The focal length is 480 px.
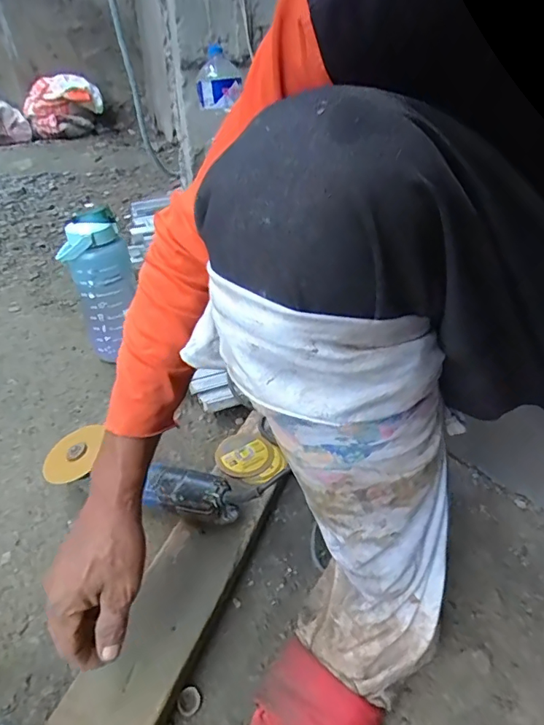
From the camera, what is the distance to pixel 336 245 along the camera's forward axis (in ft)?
0.622

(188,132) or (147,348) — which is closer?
(147,348)

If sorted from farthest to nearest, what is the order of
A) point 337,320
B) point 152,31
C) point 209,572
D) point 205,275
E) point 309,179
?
point 152,31
point 209,572
point 205,275
point 337,320
point 309,179

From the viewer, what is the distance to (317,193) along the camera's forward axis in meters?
0.185

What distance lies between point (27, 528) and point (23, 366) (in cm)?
43.5

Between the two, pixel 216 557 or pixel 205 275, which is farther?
pixel 216 557

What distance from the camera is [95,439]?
66.9 cm

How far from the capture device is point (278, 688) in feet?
1.519

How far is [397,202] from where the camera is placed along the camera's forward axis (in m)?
0.185

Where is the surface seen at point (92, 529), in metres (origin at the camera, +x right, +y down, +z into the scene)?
(-0.152, 0.141, 0.407)

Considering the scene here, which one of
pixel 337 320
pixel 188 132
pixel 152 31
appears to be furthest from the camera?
pixel 152 31

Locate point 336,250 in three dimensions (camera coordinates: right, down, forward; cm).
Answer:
(2.6, -4.4, 19.0)

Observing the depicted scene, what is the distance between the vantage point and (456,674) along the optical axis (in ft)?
1.662

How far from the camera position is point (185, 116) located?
4.359 feet

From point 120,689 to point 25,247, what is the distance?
4.527 ft

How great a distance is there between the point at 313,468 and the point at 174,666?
30.9 cm

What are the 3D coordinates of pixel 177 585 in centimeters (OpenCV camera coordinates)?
(-10.7, 25.3, 54.6)

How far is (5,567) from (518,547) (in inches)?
26.09

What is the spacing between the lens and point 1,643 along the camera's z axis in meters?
0.557

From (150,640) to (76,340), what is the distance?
2.329 ft

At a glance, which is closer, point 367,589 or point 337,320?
point 337,320

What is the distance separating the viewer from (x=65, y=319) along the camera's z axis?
1.136m

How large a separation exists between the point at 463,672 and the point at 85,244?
32.03 inches
